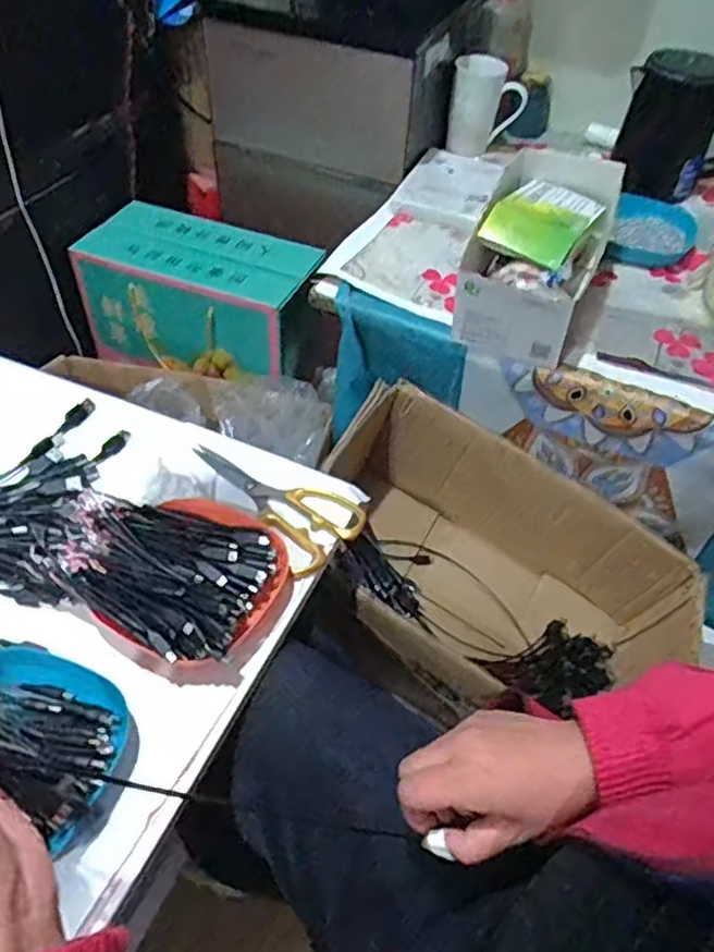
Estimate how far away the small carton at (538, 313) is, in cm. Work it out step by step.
Edge pixels: (573, 154), (492, 358)
True span ≈ 24.6 cm
Apparent span = sqrt((573 - 492)^2 + (358 - 154)^2) = 219 px
Focal length ≈ 720 px
Depth = focal length * true span / apparent span = 720 * 24.6 / 219 = 80.9 cm
